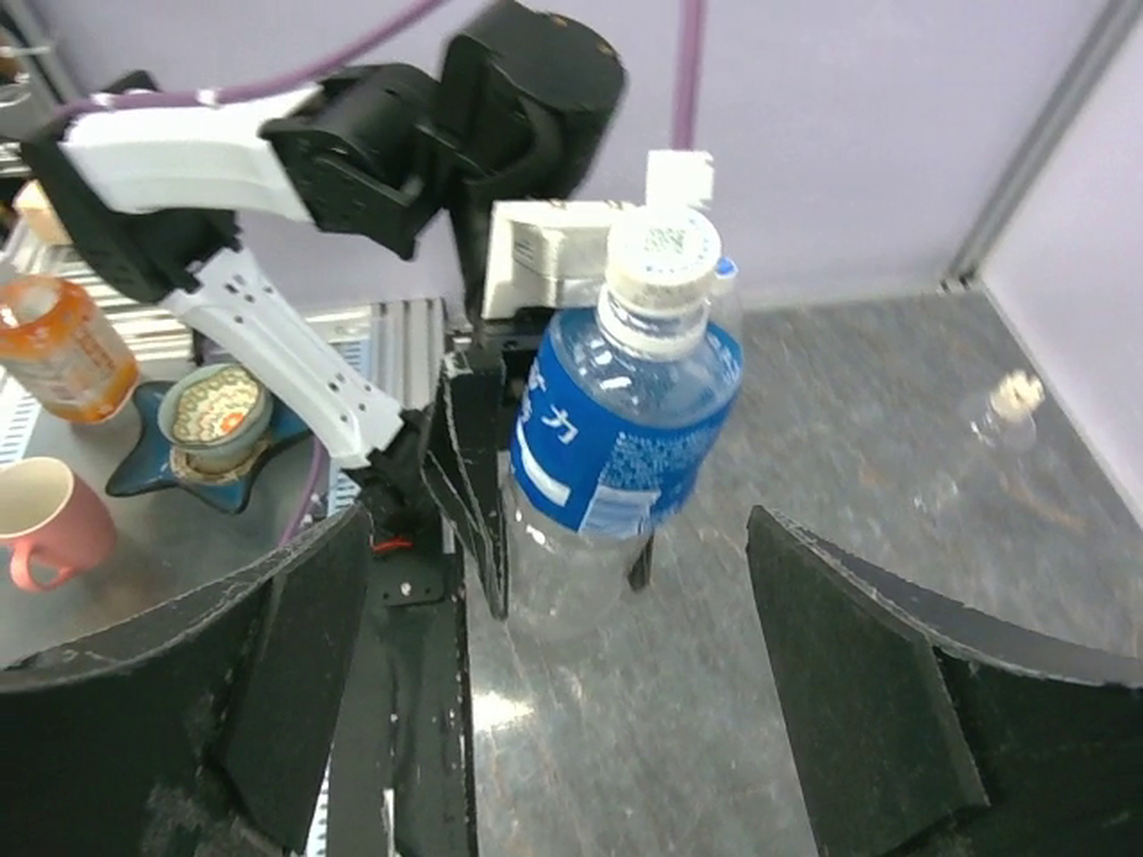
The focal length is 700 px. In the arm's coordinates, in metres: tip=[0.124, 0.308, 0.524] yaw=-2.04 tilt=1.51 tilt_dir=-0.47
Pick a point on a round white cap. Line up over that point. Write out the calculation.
Round white cap: at (665, 249)
Where the gripper would land: (554, 840)
Offset right in the picture ≈ 0.027 m
Offset up in the picture ≈ 0.074 m
Picture right, in the arm's axes = (cos(yaw), sin(yaw)) = (cos(-2.04), sin(-2.04)) = (-0.452, -0.892)
Picture up, in the arm's axes = (-sin(yaw), cos(yaw)) = (0.892, -0.452)
Move = offset right × picture right + offset up × picture up = 0.027 × (-0.452, -0.892) + 0.074 × (0.892, -0.452) = (0.054, -0.058) m
Target = tip + move = (0.124, 0.308) + (0.054, -0.058) = (0.178, 0.250) m
Length of the move = √(0.054² + (-0.058)²) = 0.079 m
Lined up before moving (within 0.02 m)? 0.079 ≥ 0.02, so no
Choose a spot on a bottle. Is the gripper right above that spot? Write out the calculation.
Bottle: at (633, 384)
Where the gripper would land: (554, 840)
Offset right in the picture ≈ 0.022 m
Offset up in the picture ≈ 0.060 m
Picture right, in the arm's axes = (cos(yaw), sin(yaw)) = (cos(-2.04), sin(-2.04)) = (-0.452, -0.892)
Picture up, in the arm's axes = (-sin(yaw), cos(yaw)) = (0.892, -0.452)
Move = offset right × picture right + offset up × picture up = 0.022 × (-0.452, -0.892) + 0.060 × (0.892, -0.452) = (0.044, -0.047) m
Target = tip + move = (0.124, 0.308) + (0.044, -0.047) = (0.168, 0.261) m
Length of the move = √(0.044² + (-0.047)²) = 0.064 m
Lined up (within 0.02 m)? 0.064 ≥ 0.02, so no
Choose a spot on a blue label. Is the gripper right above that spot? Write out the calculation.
Blue label: at (604, 474)
Where the gripper would land: (554, 840)
Offset right in the picture ≈ 0.015 m
Offset up in the picture ≈ 0.048 m
Picture right, in the arm's axes = (cos(yaw), sin(yaw)) = (cos(-2.04), sin(-2.04)) = (-0.452, -0.892)
Picture up, in the arm's axes = (-sin(yaw), cos(yaw)) = (0.892, -0.452)
Move = offset right × picture right + offset up × picture up = 0.015 × (-0.452, -0.892) + 0.048 × (0.892, -0.452) = (0.036, -0.035) m
Target = tip + move = (0.124, 0.308) + (0.036, -0.035) = (0.160, 0.273) m
Length of the move = √(0.036² + (-0.035)²) = 0.050 m
Lined up (within 0.02 m)? 0.050 ≥ 0.02, so no
